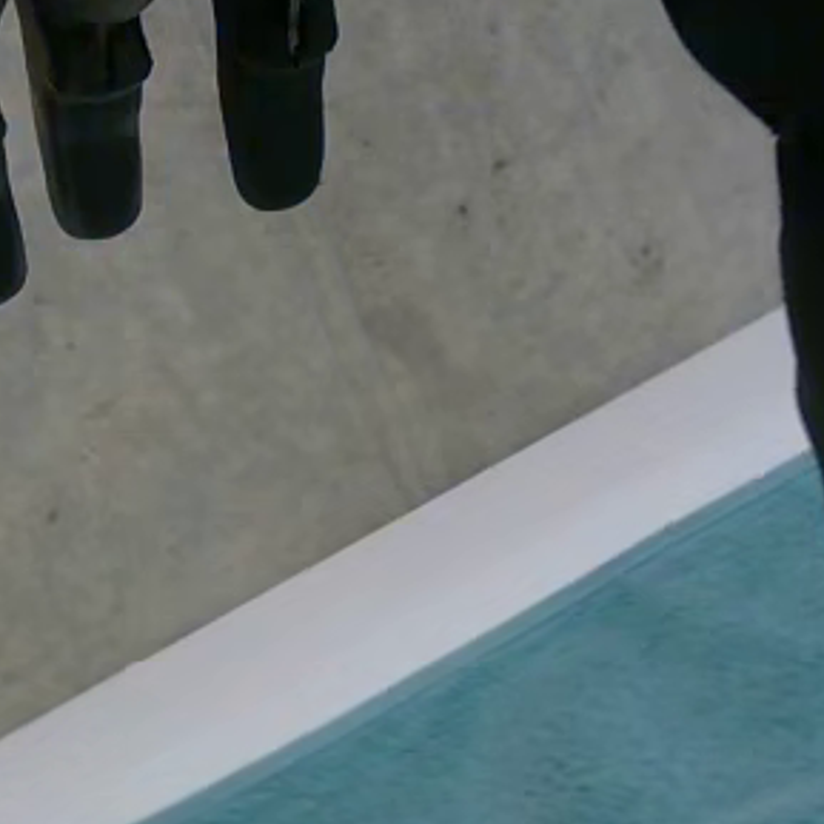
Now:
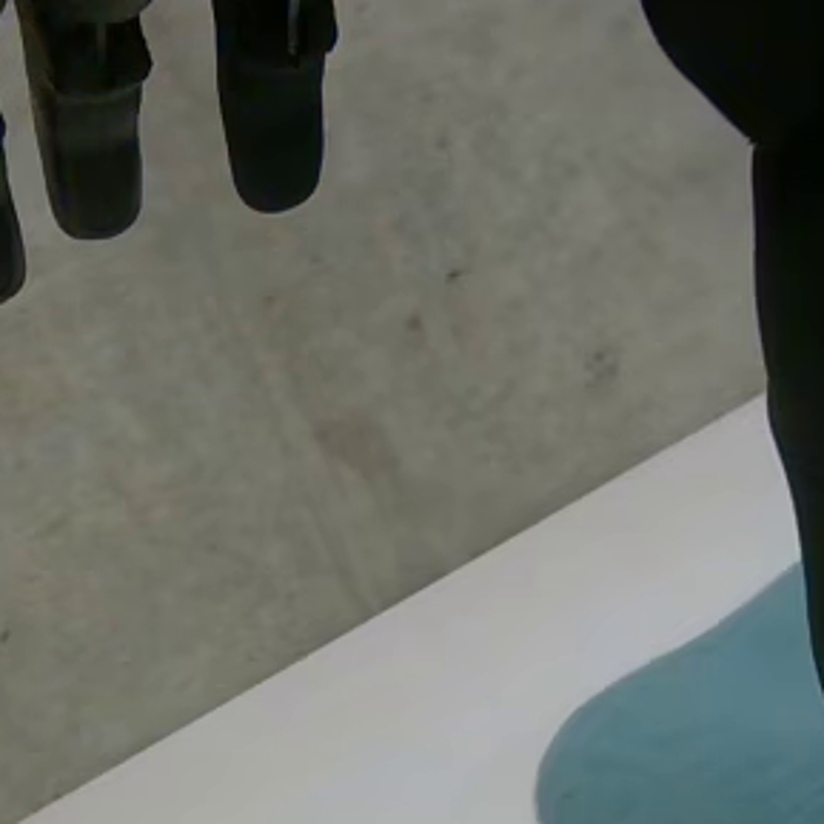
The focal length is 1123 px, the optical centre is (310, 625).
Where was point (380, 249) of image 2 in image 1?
[428, 135]
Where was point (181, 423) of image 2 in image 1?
[228, 306]
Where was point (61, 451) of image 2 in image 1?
[110, 332]
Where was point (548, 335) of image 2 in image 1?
[595, 227]
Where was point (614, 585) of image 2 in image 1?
[663, 464]
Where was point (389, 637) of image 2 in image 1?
[434, 523]
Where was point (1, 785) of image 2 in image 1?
[49, 666]
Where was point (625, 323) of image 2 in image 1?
[672, 217]
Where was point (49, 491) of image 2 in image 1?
[98, 372]
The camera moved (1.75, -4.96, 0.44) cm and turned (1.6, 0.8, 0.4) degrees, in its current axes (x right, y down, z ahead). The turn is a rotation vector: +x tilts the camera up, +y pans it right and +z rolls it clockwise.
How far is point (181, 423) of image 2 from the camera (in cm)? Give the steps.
In image 1: (228, 306)
Lens distortion: small
Corrected for the turn = (228, 306) rotated by (-1.6, -0.8, -0.4) degrees = (211, 340)
Shift in y = 340 - 423 = -83 px
Pixels from centre = 340 - 625 = -285 px
Depth = (focal length × move down - pixels from centre × move ahead) / shift = (1123 × (-4.96) - (-285) × 0.44) / (-83) = (-5570.08 - (-125.4)) / (-83) = -5444.68 / (-83) = 65.6 cm
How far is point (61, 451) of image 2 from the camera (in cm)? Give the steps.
In image 1: (110, 332)
Lens distortion: small
Corrected for the turn = (110, 332) rotated by (-1.6, -0.8, -0.4) degrees = (93, 366)
Shift in y = 366 - 451 = -85 px
Pixels from centre = 366 - 625 = -259 px
Depth = (focal length × move down - pixels from centre × move ahead) / shift = (1123 × (-4.96) - (-259) × 0.44) / (-85) = (-5570.08 - (-113.96)) / (-85) = -5456.12 / (-85) = 64.2 cm
